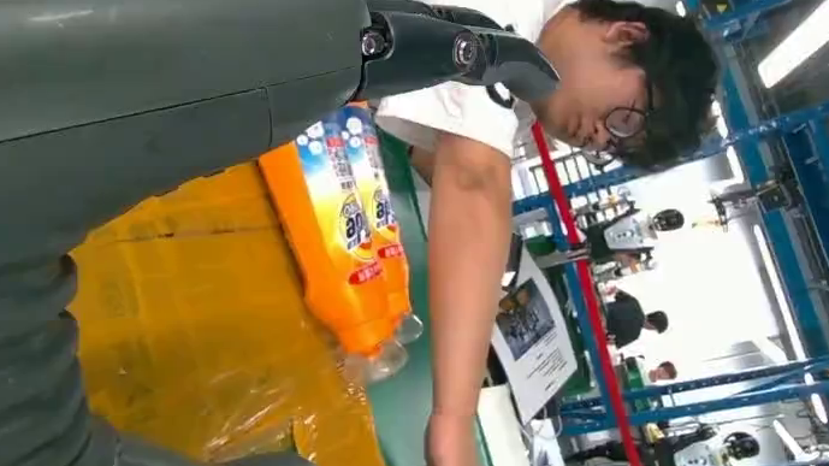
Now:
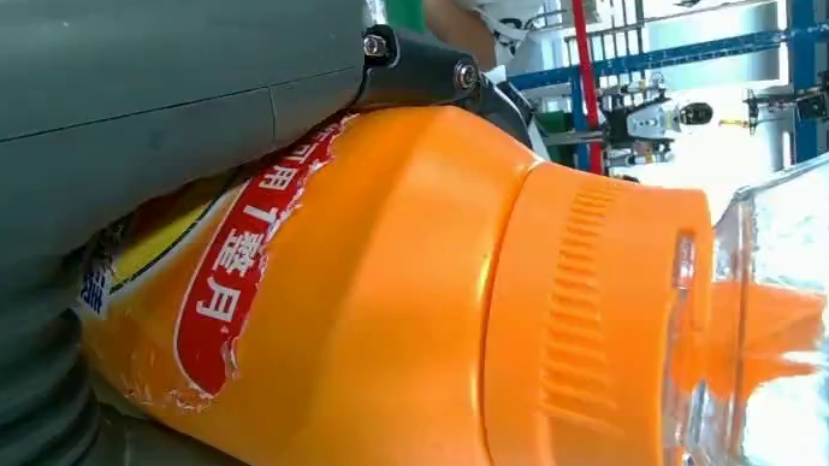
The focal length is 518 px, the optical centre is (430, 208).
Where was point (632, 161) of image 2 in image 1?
[618, 274]
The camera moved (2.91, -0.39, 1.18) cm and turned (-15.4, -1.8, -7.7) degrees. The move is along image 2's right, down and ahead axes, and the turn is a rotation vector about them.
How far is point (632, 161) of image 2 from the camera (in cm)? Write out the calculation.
Same point in image 1: (618, 274)
Lens distortion: small
Without the rotation = (618, 274) rotated by (15.4, 1.8, 7.7) degrees = (635, 160)
Disparity in x = 635 - 632 = 3 px, too small to triangulate
Depth ≈ 452.4 cm
